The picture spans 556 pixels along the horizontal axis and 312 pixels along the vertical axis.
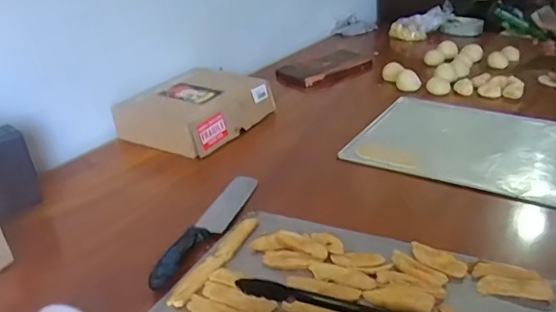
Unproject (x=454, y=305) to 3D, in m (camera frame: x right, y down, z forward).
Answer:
(0.206, 0.175, 0.579)

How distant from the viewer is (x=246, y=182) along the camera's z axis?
2.887 feet

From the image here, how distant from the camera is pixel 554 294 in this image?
581 millimetres

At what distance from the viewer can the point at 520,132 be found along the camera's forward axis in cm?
96.3

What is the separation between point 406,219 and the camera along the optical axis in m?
0.780

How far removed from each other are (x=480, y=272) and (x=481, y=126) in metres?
0.458

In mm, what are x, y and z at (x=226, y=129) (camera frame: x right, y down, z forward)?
(-100, -52, 1024)

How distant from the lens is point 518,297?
581mm

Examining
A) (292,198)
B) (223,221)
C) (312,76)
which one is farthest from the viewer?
(312,76)

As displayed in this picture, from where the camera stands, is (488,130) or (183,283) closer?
(183,283)

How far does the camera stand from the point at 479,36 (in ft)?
5.564

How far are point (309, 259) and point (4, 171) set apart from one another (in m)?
0.488

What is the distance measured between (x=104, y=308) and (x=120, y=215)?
162mm

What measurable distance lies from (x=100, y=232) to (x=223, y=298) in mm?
402

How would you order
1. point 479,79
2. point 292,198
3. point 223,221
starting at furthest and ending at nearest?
point 479,79 → point 292,198 → point 223,221

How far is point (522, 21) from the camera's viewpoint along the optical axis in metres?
1.347

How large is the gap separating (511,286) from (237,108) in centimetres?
63.4

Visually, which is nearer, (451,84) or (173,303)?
(173,303)

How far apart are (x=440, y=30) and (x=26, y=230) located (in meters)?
1.340

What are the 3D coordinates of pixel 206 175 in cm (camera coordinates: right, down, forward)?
(-13.3, 3.6, 97.1)

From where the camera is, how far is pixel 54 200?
92.0 centimetres

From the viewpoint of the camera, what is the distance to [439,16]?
1595mm

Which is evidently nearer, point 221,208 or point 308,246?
point 308,246
